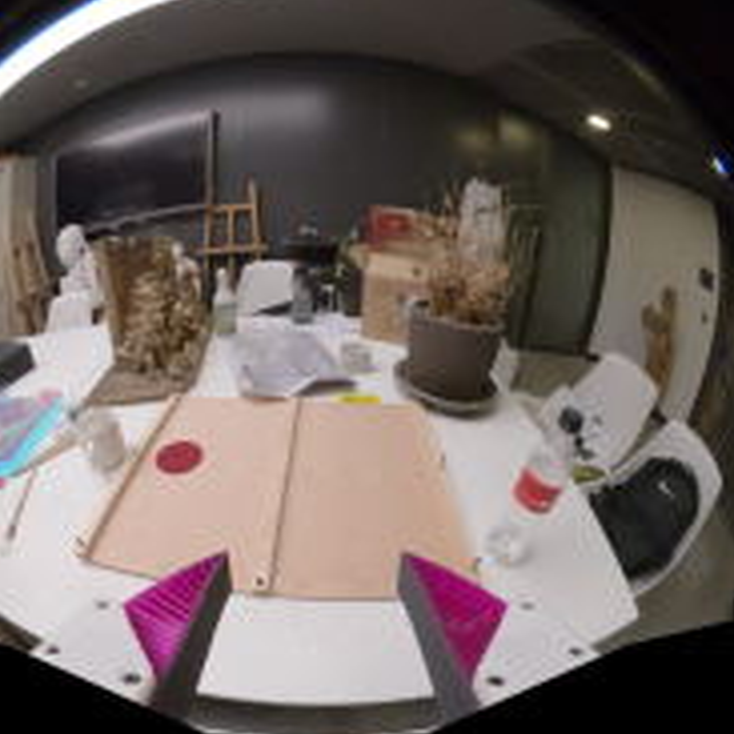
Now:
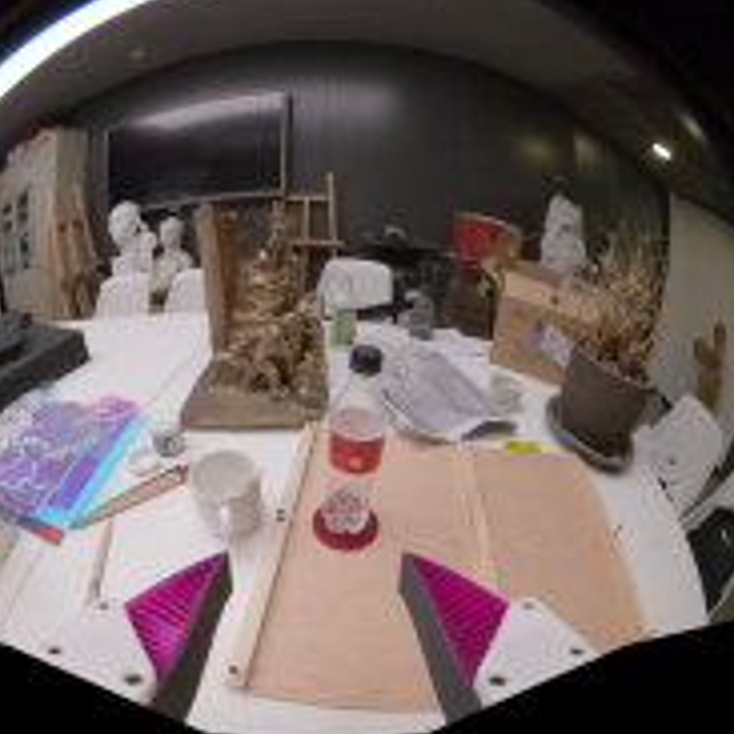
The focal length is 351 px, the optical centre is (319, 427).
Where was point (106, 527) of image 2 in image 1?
[32, 472]
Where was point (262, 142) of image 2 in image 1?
[190, 158]
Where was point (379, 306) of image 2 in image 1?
[288, 301]
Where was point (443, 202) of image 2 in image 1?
[360, 199]
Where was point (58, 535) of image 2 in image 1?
[1, 482]
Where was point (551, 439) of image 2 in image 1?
[397, 392]
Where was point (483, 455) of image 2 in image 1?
[313, 406]
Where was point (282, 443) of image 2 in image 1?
[154, 409]
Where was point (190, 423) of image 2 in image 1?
[93, 401]
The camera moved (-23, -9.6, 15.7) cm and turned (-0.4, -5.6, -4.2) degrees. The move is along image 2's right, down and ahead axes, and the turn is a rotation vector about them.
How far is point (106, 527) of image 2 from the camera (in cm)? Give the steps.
Match in image 1: (32, 472)
Lens distortion: too large to triangulate
Depth ≈ 41.4 cm
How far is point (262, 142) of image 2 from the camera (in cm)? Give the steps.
Match in image 1: (190, 158)
Lens distortion: too large to triangulate
Depth ≈ 173.9 cm
